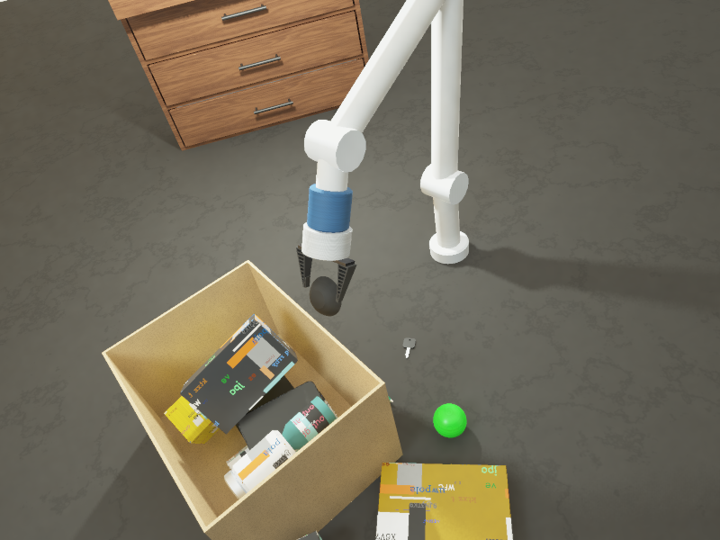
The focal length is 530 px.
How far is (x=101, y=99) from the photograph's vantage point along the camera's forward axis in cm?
233.4

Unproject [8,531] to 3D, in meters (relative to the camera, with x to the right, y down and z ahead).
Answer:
(-0.624, 0.464, 0.937)

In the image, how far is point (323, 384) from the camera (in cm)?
104.0

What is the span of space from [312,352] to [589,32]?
5.570 ft

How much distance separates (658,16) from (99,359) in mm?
2181

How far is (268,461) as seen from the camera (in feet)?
2.518

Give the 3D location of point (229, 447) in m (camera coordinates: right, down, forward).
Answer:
(-0.241, 0.329, 0.976)

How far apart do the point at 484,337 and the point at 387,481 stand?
35.9cm

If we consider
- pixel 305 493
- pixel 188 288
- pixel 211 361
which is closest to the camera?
pixel 305 493

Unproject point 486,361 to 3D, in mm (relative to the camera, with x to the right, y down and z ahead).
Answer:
(244, 176, 1016)

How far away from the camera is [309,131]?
855mm

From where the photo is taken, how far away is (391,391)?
1004 mm

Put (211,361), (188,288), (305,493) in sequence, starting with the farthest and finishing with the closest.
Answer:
(188,288) → (211,361) → (305,493)

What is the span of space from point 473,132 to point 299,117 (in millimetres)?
631

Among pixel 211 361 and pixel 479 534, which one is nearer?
pixel 479 534

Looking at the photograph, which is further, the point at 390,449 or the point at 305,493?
the point at 390,449

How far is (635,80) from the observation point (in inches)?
65.30

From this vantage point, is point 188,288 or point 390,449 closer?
point 390,449

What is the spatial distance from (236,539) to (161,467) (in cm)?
33.9

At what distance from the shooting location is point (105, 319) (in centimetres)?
129.4

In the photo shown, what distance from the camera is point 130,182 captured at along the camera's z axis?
5.770ft

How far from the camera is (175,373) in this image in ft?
3.359

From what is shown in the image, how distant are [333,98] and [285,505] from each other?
1.434 meters
